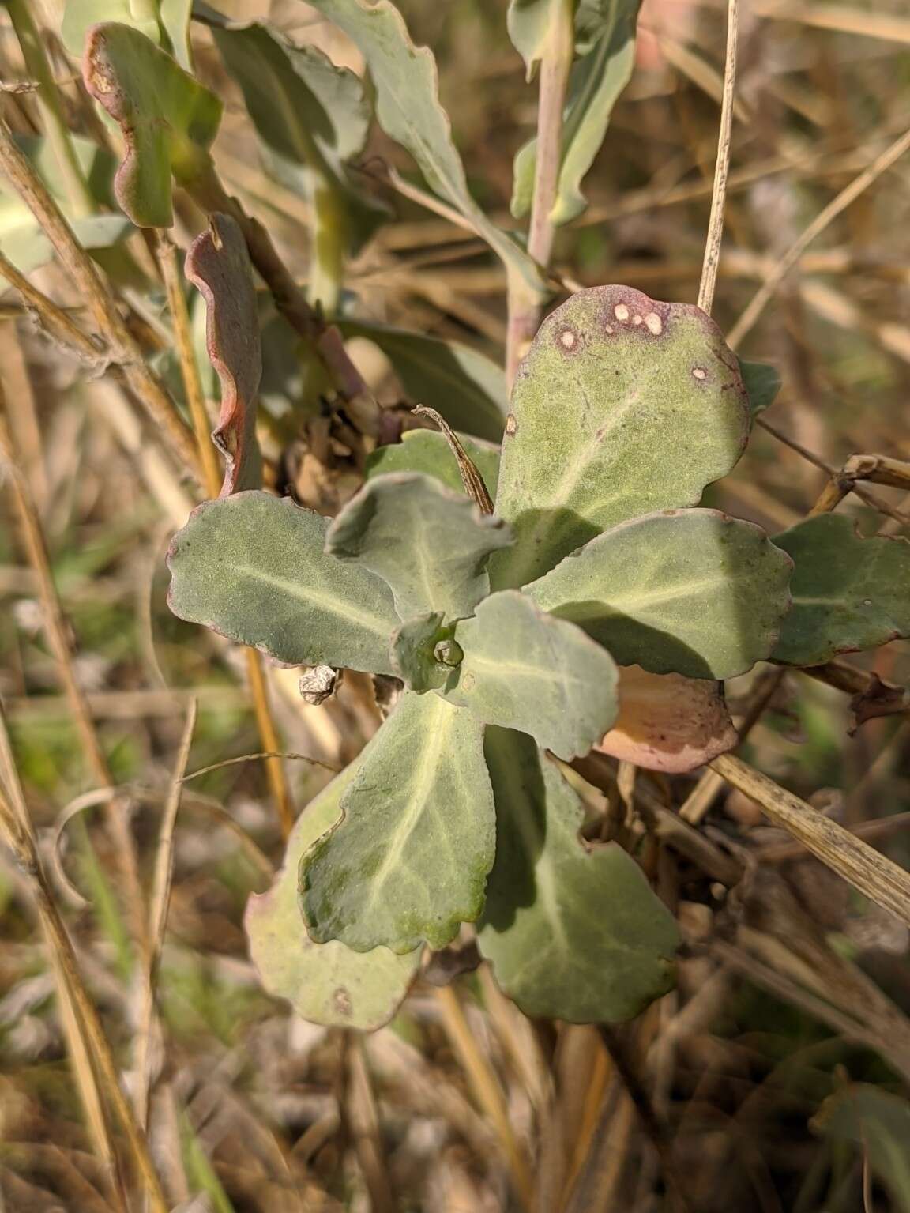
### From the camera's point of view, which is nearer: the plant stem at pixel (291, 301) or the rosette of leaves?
The rosette of leaves

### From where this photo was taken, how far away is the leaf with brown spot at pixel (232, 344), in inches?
9.0 in

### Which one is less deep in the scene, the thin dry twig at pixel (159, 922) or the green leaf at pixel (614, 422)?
The green leaf

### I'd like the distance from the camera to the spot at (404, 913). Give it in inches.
9.1 in

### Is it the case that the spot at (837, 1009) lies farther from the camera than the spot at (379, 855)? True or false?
True

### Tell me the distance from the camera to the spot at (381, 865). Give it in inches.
9.1 in

